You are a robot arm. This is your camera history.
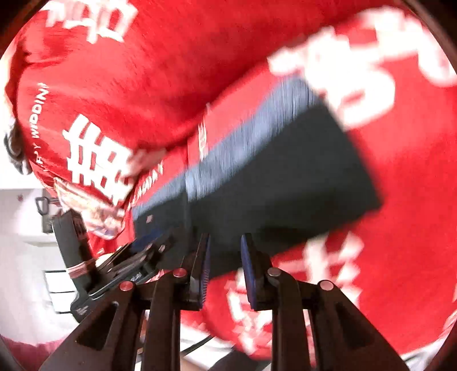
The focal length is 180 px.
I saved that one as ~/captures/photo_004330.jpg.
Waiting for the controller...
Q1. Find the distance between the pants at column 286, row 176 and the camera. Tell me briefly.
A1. 19.0 cm.

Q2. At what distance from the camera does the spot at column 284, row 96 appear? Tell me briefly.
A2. About 19.5 cm.

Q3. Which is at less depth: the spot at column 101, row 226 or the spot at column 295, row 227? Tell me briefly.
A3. The spot at column 295, row 227.

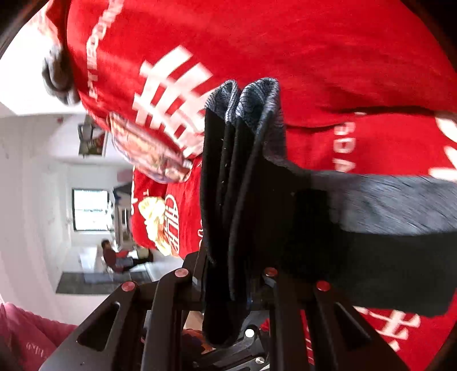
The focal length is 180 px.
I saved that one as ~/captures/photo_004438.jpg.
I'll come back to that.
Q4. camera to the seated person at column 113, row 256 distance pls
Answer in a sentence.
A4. The camera is 306.4 cm from the seated person at column 113, row 256.

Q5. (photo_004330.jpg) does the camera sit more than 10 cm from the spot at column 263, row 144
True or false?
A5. True.

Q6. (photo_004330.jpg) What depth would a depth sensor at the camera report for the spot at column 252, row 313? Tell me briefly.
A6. 20.6 cm from the camera.

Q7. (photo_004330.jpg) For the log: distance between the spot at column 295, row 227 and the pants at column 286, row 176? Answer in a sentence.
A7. The distance is about 5.8 cm.

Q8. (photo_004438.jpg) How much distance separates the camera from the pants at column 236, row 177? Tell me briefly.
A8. Around 8.3 cm.

